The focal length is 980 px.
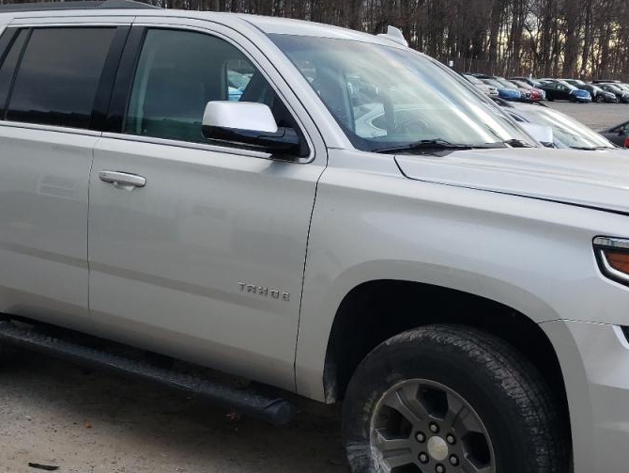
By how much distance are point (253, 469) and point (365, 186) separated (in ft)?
5.05

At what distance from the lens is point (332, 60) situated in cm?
436

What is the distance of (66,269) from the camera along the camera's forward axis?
4633 millimetres

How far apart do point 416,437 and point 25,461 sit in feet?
6.20

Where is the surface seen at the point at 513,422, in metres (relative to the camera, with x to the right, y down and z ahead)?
(0.66, 0.62, 3.21)

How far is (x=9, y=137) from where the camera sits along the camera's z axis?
16.1ft

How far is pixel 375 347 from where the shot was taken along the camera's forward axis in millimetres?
3957

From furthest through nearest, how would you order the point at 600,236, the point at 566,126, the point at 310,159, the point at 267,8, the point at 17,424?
the point at 267,8 → the point at 566,126 → the point at 17,424 → the point at 310,159 → the point at 600,236

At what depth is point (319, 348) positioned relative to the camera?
149 inches

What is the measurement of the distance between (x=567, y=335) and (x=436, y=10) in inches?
2515

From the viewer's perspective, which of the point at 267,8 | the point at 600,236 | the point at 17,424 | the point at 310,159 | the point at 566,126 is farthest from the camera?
the point at 267,8

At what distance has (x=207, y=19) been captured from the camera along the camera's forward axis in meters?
4.44

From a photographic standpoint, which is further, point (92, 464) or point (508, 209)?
point (92, 464)

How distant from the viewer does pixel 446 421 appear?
347 cm

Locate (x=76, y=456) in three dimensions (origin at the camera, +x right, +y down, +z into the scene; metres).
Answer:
(-1.09, 1.01, 4.50)

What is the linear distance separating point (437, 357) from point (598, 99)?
229 ft

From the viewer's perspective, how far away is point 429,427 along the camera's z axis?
3527 millimetres

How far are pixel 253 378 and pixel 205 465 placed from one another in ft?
1.97

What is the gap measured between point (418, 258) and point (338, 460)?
1.54m

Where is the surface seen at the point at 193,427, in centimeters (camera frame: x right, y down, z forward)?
(-61, 97, 497)

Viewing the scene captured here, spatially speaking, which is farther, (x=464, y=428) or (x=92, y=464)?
(x=92, y=464)

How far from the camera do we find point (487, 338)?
3.41m
